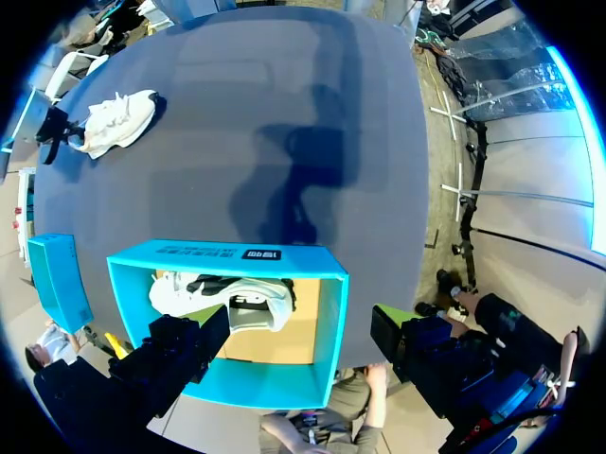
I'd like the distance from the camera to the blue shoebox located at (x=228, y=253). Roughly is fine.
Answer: 29 cm
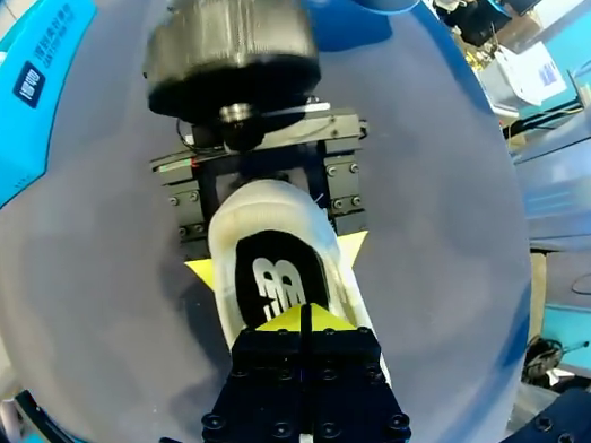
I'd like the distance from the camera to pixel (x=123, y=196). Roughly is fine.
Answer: 18 cm
